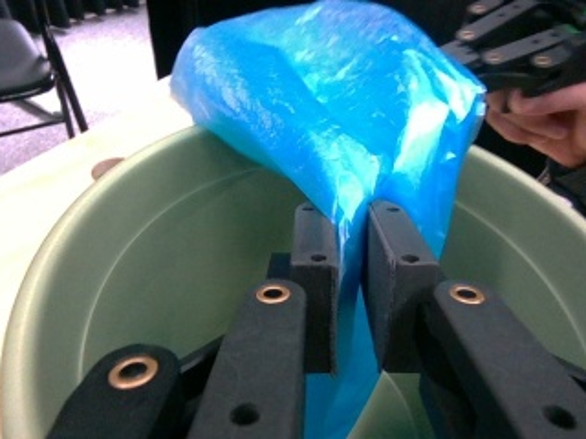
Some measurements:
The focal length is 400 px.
[INFO] range the bag at pixel (334, 101) to the spot at (445, 114): 37 mm.
[INFO] green bin in frame: 1.
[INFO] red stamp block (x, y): Red stamp block not visible.
